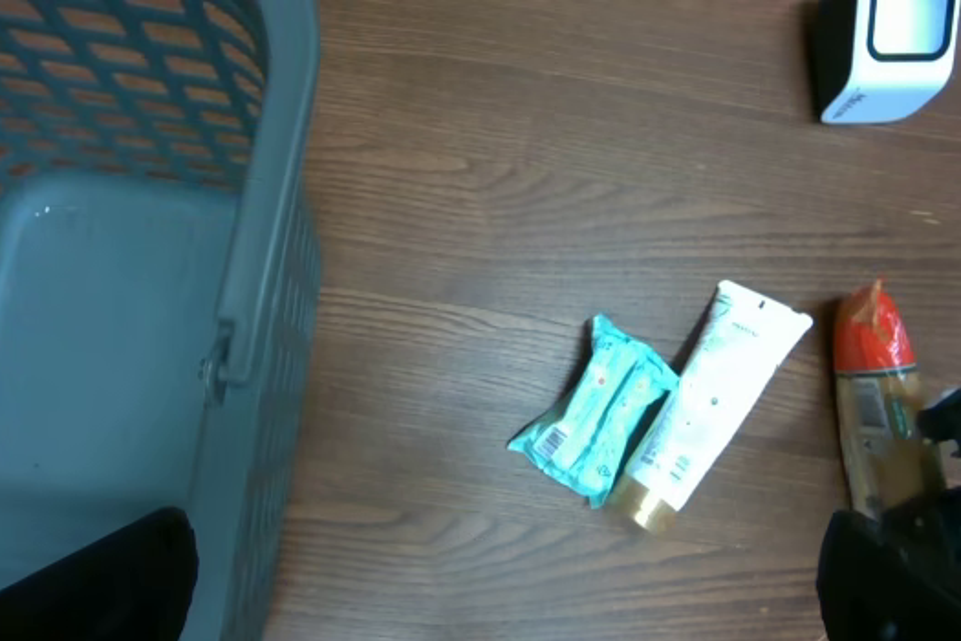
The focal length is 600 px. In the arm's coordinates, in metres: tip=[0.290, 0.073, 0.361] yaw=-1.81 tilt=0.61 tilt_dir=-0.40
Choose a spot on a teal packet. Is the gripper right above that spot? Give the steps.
Teal packet: pixel (572, 442)
Where the gripper would land: (441, 445)
Gap right in the image ≈ 0.097 m
Gap up in the image ≈ 0.004 m
Image right, in the arm's axes = (cos(yaw), sin(yaw)) = (cos(-1.81), sin(-1.81)) = (-0.237, -0.972)
Image up, in the arm's axes = (-sin(yaw), cos(yaw)) = (0.972, -0.237)
Move = gap right × image right + gap up × image up = 0.097 × (-0.237, -0.972) + 0.004 × (0.972, -0.237) = (-0.019, -0.095) m
Target = tip + move = (0.290, 0.073) + (-0.019, -0.095) = (0.271, -0.022) m
Length of the move = √((-0.019)² + (-0.095)²) = 0.097 m
Lined up (within 0.02 m)? 0.097 ≥ 0.02, so no
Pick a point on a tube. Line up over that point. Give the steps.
Tube: pixel (755, 330)
Where the gripper would land: (441, 445)
Gap right in the image ≈ 0.240 m
Gap up in the image ≈ 0.092 m
Image right, in the arm's axes = (cos(yaw), sin(yaw)) = (cos(-1.81), sin(-1.81)) = (-0.237, -0.972)
Image up, in the arm's axes = (-sin(yaw), cos(yaw)) = (0.972, -0.237)
Move = gap right × image right + gap up × image up = 0.240 × (-0.237, -0.972) + 0.092 × (0.972, -0.237) = (0.033, -0.255) m
Target = tip + move = (0.290, 0.073) + (0.033, -0.255) = (0.323, -0.182) m
Length of the move = √(0.033² + (-0.255)²) = 0.257 m
Already lined up (within 0.02 m)? 0.257 ≥ 0.02, so no
